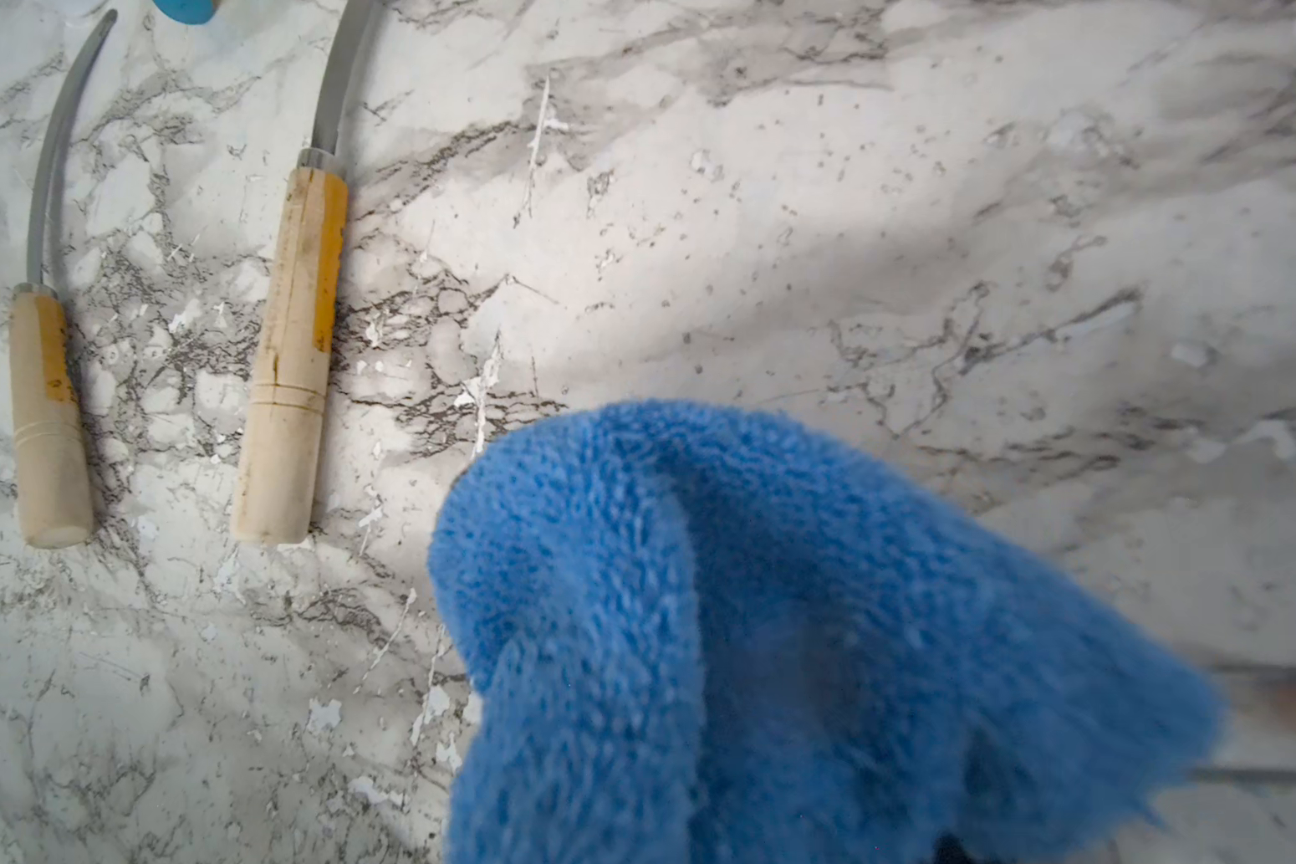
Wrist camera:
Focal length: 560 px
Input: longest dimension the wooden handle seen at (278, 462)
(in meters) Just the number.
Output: 0.126
